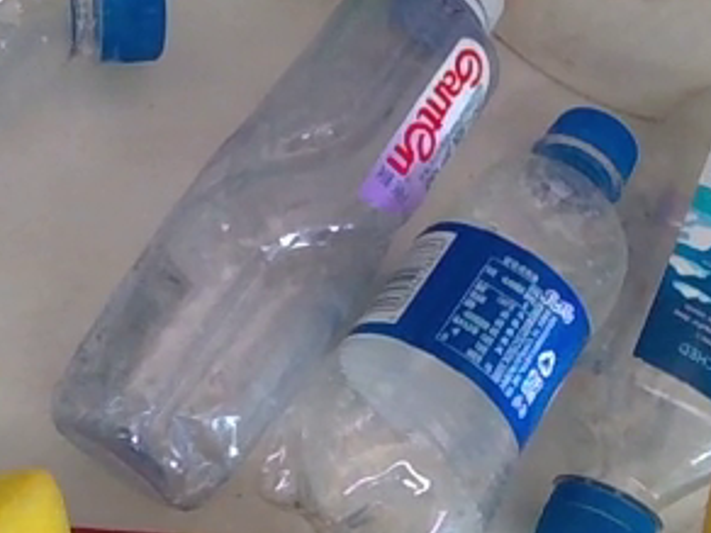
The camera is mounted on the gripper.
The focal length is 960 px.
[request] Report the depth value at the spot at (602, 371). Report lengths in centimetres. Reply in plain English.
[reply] The spot at (602, 371) has a depth from the camera of 26.8 centimetres.
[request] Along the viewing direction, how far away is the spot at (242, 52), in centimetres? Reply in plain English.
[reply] The camera sees the spot at (242, 52) at a depth of 30.6 centimetres.
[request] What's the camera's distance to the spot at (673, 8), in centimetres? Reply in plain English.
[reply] Along the camera's viewing axis, the spot at (673, 8) is 27.9 centimetres out.
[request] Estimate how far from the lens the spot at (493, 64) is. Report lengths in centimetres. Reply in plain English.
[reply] From the viewpoint of this photo, the spot at (493, 64) is 28.0 centimetres away.
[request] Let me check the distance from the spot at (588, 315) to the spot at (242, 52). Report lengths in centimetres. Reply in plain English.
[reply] distance from the spot at (588, 315) to the spot at (242, 52) is roughly 13.7 centimetres
